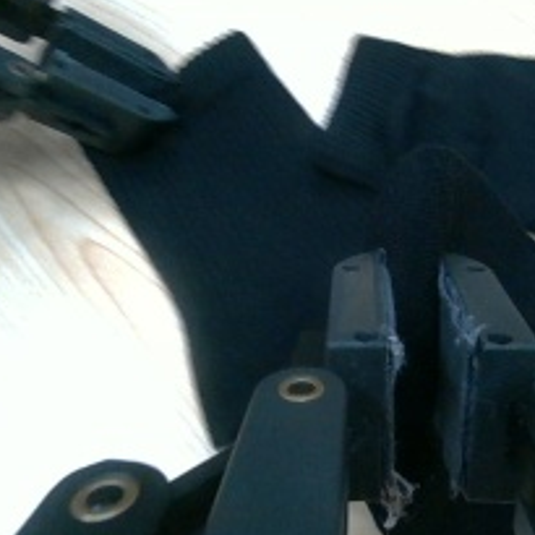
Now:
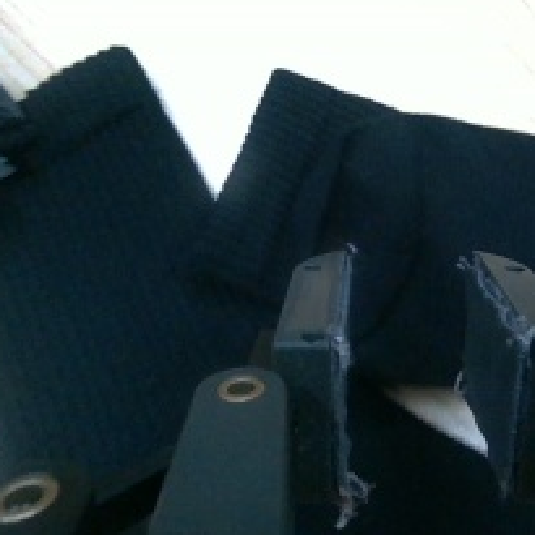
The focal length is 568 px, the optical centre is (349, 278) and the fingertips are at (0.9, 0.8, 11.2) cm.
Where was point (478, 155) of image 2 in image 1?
[526, 77]
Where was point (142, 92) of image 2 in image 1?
[256, 62]
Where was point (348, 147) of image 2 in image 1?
[422, 80]
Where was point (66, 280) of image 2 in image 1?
[215, 192]
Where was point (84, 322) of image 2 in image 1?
[232, 217]
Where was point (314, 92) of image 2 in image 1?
[386, 46]
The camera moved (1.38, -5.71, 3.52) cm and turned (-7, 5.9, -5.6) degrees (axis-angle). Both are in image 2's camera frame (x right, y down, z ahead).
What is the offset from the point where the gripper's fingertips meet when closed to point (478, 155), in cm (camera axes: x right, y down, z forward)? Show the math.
Match in image 1: (526, 77)
Lens distortion: small
With the camera's turn undone = (526, 77) rotated by (7, -5.9, 5.6) degrees = (493, 18)
Disparity in y = 18 - 155 = -137 px
Pixels from centre = 18 - 278 = -260 px
Depth = (focal length * move down - pixels from centre * move ahead) / disparity = (568 * (-5.71) - (-260) * 3.52) / (-137) = (-3243.28 - (-915.2)) / (-137) = -2328.08 / (-137) = 17.0 cm
Right of the camera = (x - centre x) * depth / focal length = (478 - 349) * 17.0 / 568 = 3.9 cm
Down from the camera = (y - centre y) * depth / focal length = (155 - 278) * 17.0 / 568 = -3.7 cm
Offset = (right, down, depth) - fingertips = (3.9, -3.7, 17.0) - (0.9, 0.8, 11.2) = (3.0, -4.5, 5.8) cm
Would the fingertips close on that exact spot? no
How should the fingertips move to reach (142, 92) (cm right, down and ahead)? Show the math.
Match in image 1: (256, 62)
Lens distortion: small
With the camera's turn undone = (256, 62) rotated by (7, -5.9, 5.6) degrees = (214, -39)
Disparity in y = -39 - 92 = -131 px
Pixels from centre = -39 - 278 = -317 px
Depth = (focal length * move down - pixels from centre * move ahead) / disparity = (568 * (-5.71) - (-317) * 3.52) / (-131) = (-3243.28 - (-1115.84)) / (-131) = -2127.44 / (-131) = 16.2 cm
Right of the camera = (x - centre x) * depth / focal length = (142 - 349) * 16.2 / 568 = -5.9 cm
Down from the camera = (y - centre y) * depth / focal length = (92 - 278) * 16.2 / 568 = -5.3 cm
Offset = (right, down, depth) - fingertips = (-5.9, -5.3, 16.2) - (0.9, 0.8, 11.2) = (-6.8, -6.1, 5.0) cm
Would the fingertips close on that exact spot? no
